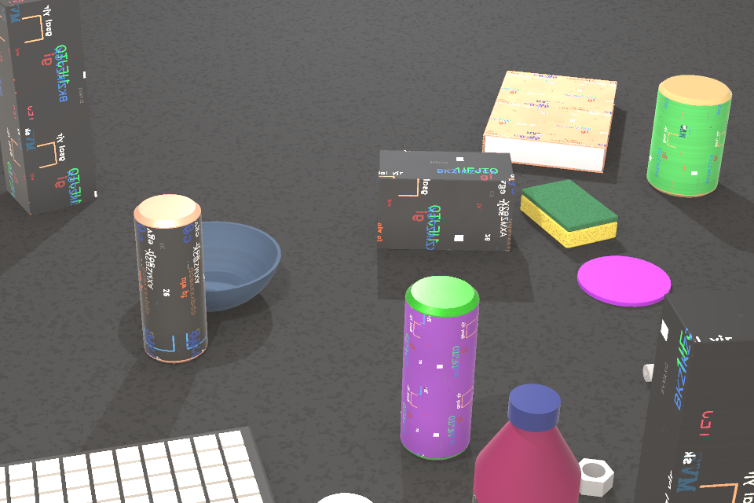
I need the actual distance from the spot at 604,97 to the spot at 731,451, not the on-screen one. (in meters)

0.80

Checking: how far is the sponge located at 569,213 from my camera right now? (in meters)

1.29

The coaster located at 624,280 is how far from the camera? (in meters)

1.22

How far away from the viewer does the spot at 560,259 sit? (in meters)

1.26

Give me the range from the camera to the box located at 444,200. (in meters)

1.24

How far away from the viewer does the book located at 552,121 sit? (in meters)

1.47

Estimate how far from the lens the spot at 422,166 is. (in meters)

1.26

